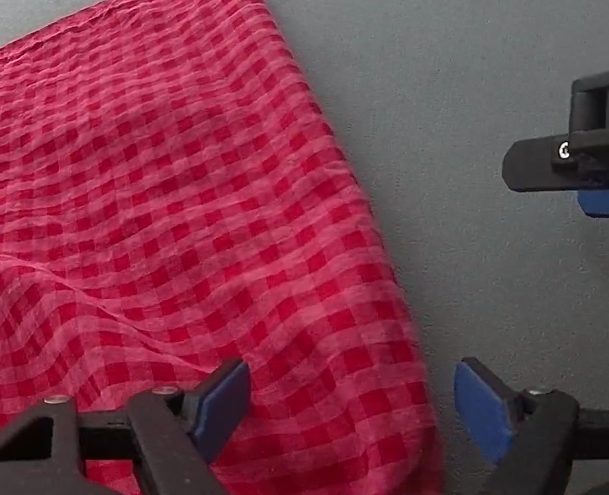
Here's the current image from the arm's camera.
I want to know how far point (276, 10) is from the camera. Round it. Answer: 29 centimetres
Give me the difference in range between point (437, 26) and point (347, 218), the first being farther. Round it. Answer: 8 centimetres
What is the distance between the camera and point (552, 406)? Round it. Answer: 9 centimetres
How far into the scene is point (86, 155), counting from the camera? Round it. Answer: 25 centimetres
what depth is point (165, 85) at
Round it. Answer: 26 centimetres
